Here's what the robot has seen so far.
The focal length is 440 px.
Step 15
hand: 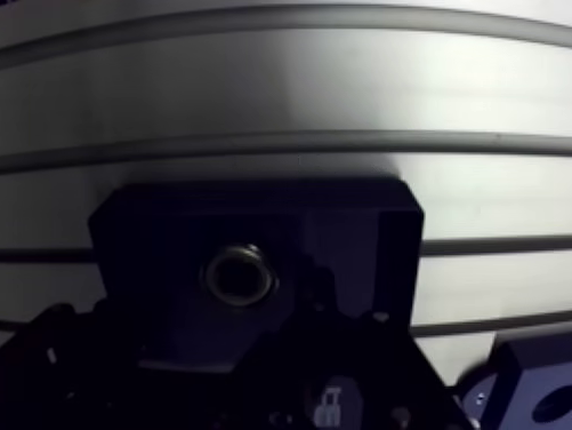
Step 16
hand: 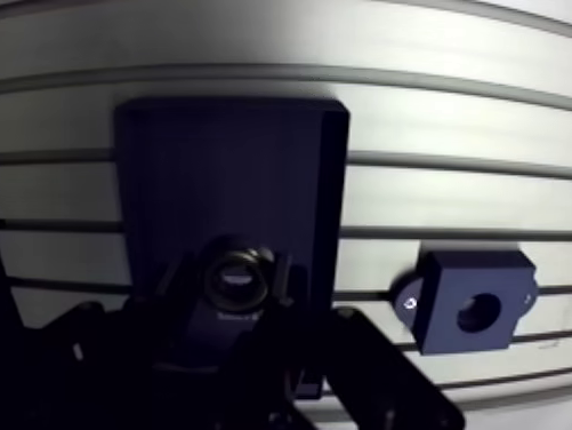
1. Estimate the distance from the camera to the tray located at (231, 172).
25.6 cm.
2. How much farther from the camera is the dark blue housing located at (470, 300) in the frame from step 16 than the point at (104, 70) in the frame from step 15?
13.6 cm.
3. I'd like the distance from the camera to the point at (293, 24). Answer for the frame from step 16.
22.7 cm.
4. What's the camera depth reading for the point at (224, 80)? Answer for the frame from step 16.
24.1 cm.
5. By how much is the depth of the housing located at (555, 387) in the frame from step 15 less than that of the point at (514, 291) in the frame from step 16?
7.5 cm.
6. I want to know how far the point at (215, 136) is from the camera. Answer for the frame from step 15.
17.7 cm.
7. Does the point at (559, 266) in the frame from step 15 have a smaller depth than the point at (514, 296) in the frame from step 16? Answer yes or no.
Yes.
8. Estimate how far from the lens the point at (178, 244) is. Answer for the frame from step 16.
27.5 cm.
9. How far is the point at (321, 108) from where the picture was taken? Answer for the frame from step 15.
16.6 cm.
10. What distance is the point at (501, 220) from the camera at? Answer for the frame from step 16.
27.8 cm.
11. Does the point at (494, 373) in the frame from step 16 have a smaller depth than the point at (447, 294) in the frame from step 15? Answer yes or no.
No.
